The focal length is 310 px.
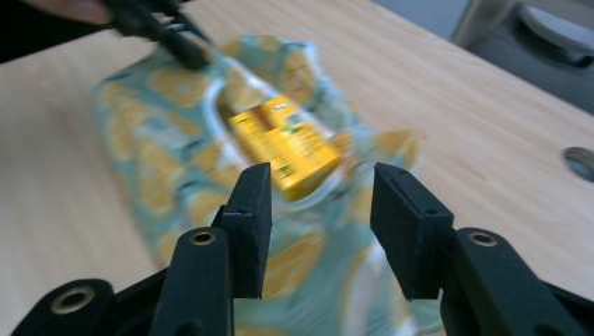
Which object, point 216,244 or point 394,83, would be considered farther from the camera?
point 394,83

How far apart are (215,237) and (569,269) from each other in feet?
1.036

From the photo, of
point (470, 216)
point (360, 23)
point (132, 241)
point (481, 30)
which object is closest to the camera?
point (132, 241)

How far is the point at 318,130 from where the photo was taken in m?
0.186

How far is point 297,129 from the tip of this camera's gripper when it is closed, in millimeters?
80

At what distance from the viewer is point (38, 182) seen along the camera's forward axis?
0.278 metres

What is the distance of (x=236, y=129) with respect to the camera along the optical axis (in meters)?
0.191

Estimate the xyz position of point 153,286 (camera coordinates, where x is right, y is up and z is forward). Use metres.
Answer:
(-0.030, -0.025, 0.063)

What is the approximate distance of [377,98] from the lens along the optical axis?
363 millimetres

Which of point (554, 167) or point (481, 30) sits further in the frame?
point (481, 30)

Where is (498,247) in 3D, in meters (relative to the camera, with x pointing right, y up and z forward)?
(0.042, -0.016, 0.063)

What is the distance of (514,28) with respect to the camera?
1513mm

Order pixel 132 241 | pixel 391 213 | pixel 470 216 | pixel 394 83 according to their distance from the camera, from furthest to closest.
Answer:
pixel 394 83
pixel 470 216
pixel 132 241
pixel 391 213

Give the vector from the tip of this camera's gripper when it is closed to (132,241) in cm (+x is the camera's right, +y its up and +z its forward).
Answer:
(-14.5, -5.2, 13.9)

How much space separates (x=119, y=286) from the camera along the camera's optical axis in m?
0.231

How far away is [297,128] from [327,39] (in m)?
0.295

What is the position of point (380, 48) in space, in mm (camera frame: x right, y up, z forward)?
(118, 169, 424)

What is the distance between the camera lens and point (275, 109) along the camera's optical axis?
0.195 m

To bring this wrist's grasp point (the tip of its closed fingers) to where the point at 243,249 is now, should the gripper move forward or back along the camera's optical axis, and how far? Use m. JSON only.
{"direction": "back", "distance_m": 0.038}

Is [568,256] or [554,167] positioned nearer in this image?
[568,256]

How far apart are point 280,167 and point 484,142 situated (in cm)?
26.9

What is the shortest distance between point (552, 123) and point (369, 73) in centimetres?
22.1

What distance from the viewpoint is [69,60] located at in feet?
1.247

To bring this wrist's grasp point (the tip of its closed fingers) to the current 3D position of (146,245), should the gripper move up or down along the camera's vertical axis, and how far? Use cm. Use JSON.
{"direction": "down", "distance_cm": 5.5}

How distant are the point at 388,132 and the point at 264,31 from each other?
24.1cm

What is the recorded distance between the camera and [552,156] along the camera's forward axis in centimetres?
32.4

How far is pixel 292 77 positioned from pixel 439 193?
6.97 inches
